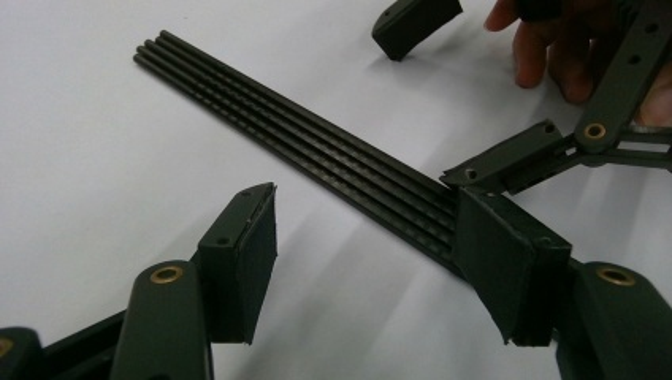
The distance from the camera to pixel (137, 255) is 0.115m.
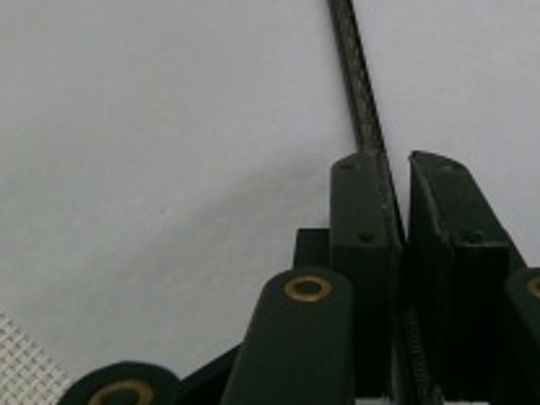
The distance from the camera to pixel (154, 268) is 0.110m.
